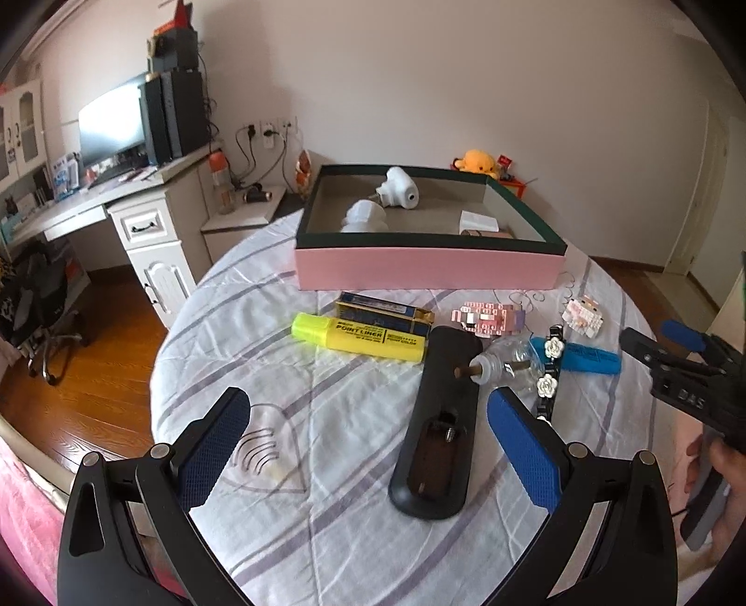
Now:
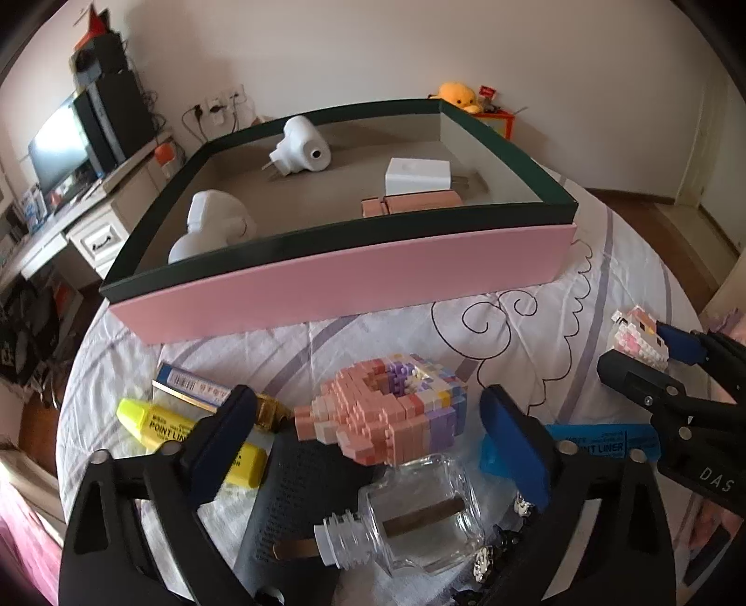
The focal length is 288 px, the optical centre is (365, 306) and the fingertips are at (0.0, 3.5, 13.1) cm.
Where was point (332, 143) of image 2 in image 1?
[419, 191]
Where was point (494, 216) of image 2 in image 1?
[528, 246]
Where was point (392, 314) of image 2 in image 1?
[474, 291]
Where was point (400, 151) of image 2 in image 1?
[458, 206]
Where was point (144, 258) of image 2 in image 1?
[310, 228]
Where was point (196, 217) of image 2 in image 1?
[364, 214]
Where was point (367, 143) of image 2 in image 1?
[435, 196]
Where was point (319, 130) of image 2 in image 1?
[413, 180]
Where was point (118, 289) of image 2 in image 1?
[308, 238]
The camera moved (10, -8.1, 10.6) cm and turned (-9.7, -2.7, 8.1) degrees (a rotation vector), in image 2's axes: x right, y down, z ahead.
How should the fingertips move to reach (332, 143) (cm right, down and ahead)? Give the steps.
In image 1: (419, 191)
Lens distortion: too large to triangulate
Estimated depth ≈ 28.1 cm
Right of the camera ≈ -3.7 cm
Down from the camera ≈ -18.1 cm
Offset = (right, down, depth) − fingertips = (-3.7, -18.1, 28.1) − (0.0, 3.5, 13.1) = (-3.7, -21.6, 15.0) cm
Between the fingers? no
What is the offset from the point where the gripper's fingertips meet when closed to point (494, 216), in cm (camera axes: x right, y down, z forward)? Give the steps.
In image 1: (528, 246)
Lens distortion: too large to triangulate
Estimated depth ≈ 11.5 cm
Right of the camera ≈ 5.8 cm
Down from the camera ≈ -4.1 cm
Offset = (right, down, depth) − fingertips = (5.8, -4.1, 11.5) − (0.0, 3.5, 13.1) = (5.8, -7.6, -1.6) cm
Between the fingers? no
